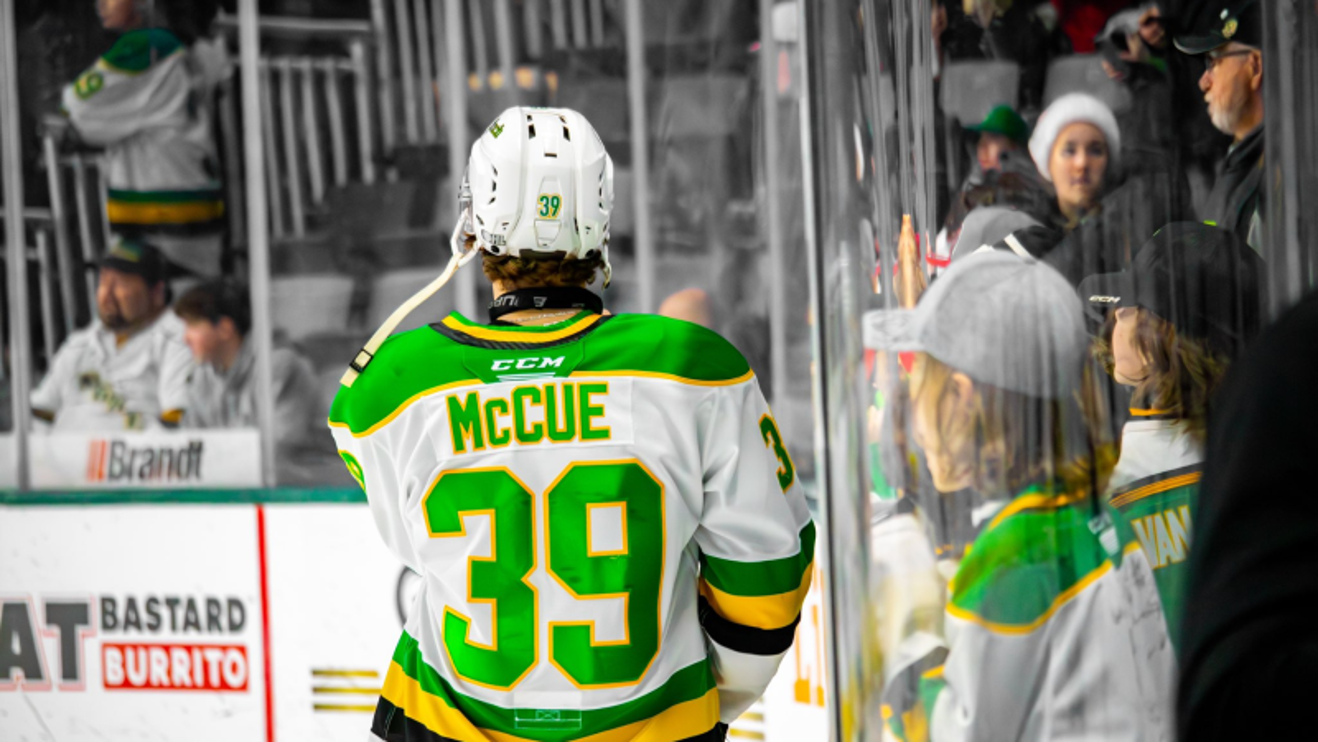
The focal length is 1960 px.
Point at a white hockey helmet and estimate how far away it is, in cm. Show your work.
Location: (539, 187)
Edge pixels: (488, 127), (610, 277)
Size in pixels = sqrt((610 - 488)^2 + (277 - 127)^2) = 193 px
True size: about 30.4 cm
Depth = focal length * true size / size in pixels = 1960 * 30.4 / 193 = 308.7 cm
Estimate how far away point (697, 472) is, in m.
2.976
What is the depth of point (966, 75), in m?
2.290
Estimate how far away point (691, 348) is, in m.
2.971
